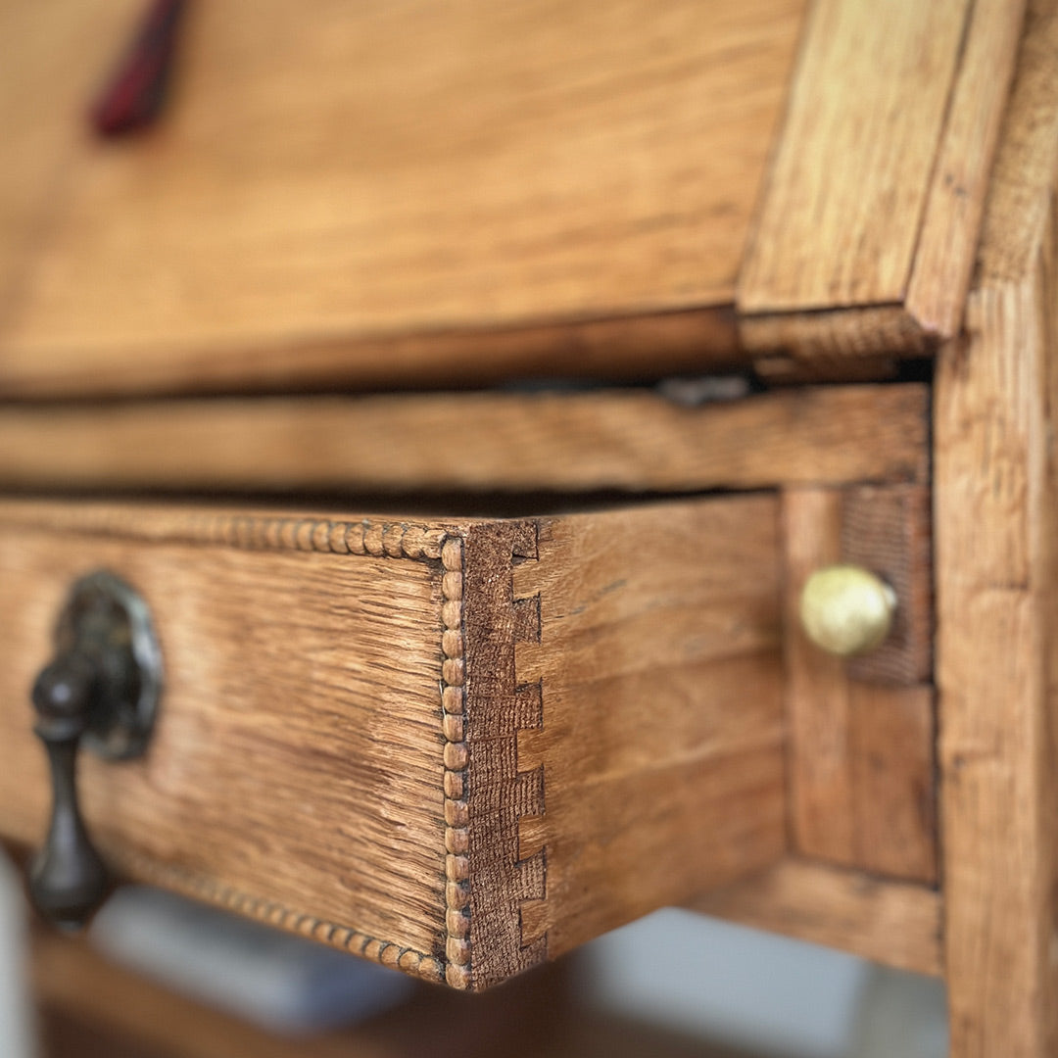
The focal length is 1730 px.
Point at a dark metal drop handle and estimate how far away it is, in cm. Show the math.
Position in the image: (96, 719)
Edge pixels: (58, 923), (116, 577)
Apparent size = sqrt((116 - 58)^2 + (923 - 577)^2) = 351 px
Actual size: about 8.3 cm
Distance from the camera = focal length * actual size / apparent size = 1730 * 8.3 / 351 = 40.9 cm
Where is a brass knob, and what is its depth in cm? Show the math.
Position in the image: (846, 609)
Edge pixels: (801, 599), (891, 620)
Apparent size = sqrt((891 - 801)^2 + (620 - 599)^2) = 92 px
Actual size: about 2.1 cm
Distance from the camera = focal length * actual size / apparent size = 1730 * 2.1 / 92 = 39.5 cm
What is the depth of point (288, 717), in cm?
37.3
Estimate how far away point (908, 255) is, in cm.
38.5
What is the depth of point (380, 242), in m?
0.495
